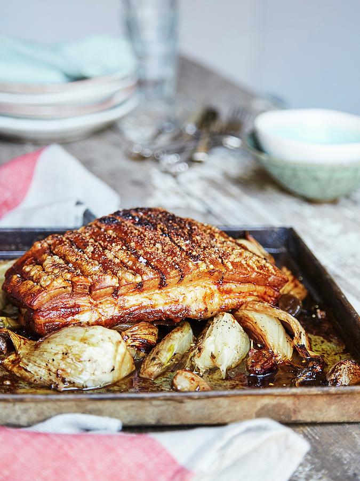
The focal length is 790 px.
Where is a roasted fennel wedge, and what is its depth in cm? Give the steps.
Pixel: (274, 330)
Endpoints: (241, 307), (317, 356)
Apparent span = sqrt((317 - 241)^2 + (356 - 307)^2) = 90 px
Actual span: about 7.8 cm
Distance from the camera = focal length * actual span / apparent span = 790 * 7.8 / 90 = 68.5 cm
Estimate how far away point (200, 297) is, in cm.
70.3
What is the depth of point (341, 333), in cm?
70.6
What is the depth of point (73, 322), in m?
0.668
